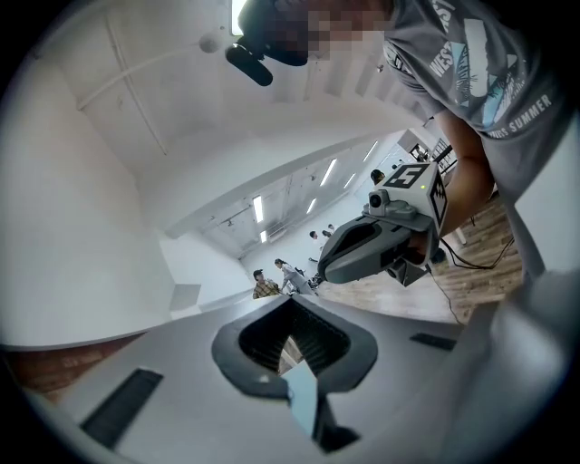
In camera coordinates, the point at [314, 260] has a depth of 5.67 metres.
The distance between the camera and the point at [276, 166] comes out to 1.39 metres.
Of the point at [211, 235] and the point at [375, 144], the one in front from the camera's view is the point at [211, 235].
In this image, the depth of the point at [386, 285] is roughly 2.00 metres.
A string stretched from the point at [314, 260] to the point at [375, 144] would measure 5.63 metres.
